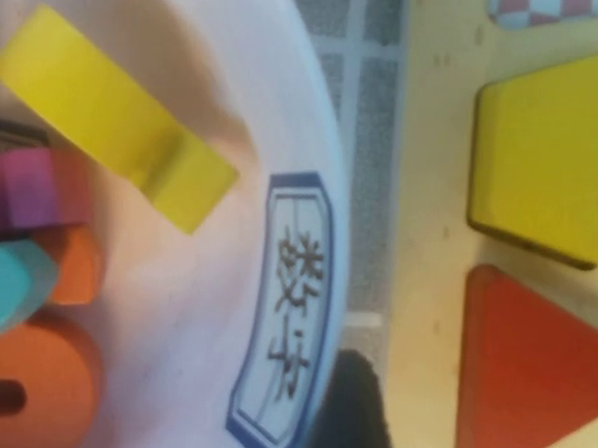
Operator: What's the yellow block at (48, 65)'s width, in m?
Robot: In reality, the yellow block at (48, 65) is 0.012 metres wide.
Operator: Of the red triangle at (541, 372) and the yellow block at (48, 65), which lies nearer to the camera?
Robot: Of the red triangle at (541, 372) and the yellow block at (48, 65), the lower depth value goes to the yellow block.
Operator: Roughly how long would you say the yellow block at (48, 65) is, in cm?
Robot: The true length of the yellow block at (48, 65), not its pixel size, is 3.7 centimetres.
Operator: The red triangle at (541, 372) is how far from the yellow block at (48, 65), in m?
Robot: The vector from the yellow block at (48, 65) to the red triangle at (541, 372) has a length of 0.096 metres.
